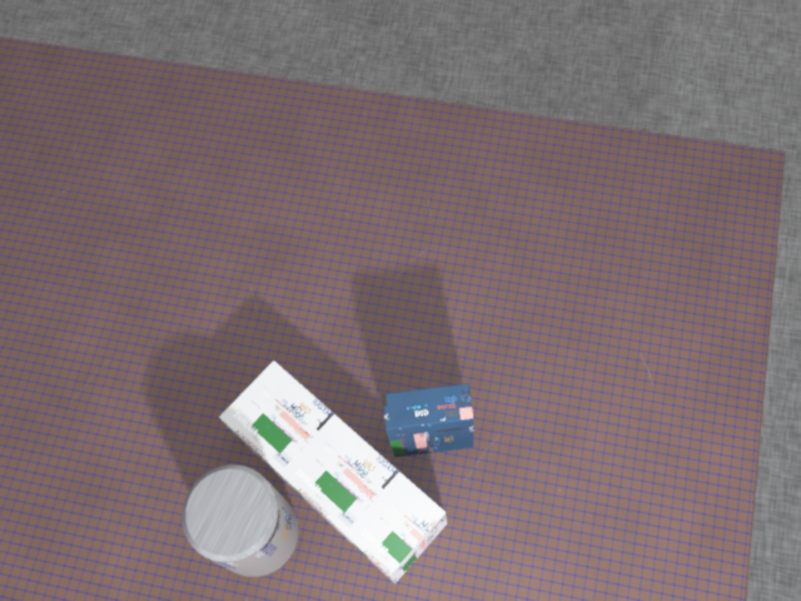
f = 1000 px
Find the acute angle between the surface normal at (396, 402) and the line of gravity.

0 degrees

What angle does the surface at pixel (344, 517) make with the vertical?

90 degrees

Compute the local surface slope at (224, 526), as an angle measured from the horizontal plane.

0 degrees

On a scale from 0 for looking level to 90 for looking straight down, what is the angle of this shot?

68 degrees

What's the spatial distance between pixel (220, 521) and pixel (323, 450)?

4.2 in

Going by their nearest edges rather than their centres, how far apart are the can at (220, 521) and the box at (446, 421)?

3.9 in

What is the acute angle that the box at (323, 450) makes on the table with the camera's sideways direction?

42 degrees

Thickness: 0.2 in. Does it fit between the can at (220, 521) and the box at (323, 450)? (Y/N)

Y

